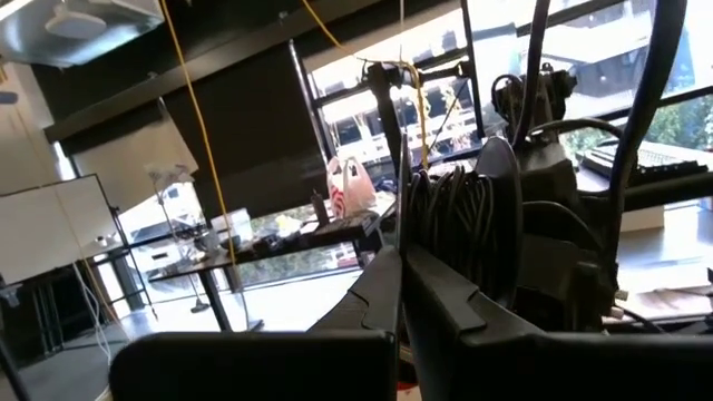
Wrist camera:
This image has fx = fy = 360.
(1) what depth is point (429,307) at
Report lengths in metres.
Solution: 0.072 m
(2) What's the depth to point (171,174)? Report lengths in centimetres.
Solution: 369.4 cm
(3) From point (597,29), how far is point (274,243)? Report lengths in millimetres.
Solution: 2947 mm
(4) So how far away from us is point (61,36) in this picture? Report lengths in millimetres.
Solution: 3005 mm
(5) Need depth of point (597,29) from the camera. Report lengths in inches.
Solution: 110.4 in
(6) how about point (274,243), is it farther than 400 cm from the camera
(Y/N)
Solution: N
